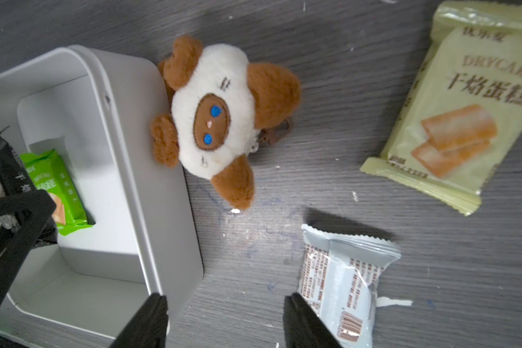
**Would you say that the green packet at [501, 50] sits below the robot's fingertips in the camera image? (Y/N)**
N.

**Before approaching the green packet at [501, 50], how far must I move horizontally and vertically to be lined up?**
Just 11.1 cm right and 8.5 cm up.

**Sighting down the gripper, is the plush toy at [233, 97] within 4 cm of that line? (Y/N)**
N

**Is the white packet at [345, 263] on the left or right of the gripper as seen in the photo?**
Right, judging by the image.

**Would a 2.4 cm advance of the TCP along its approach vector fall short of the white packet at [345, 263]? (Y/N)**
Y

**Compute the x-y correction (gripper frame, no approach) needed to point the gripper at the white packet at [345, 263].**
Shift 6.8 cm right and 2.4 cm down.

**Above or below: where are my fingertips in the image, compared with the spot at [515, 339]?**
In the image, the fingertips are above the spot at [515, 339].

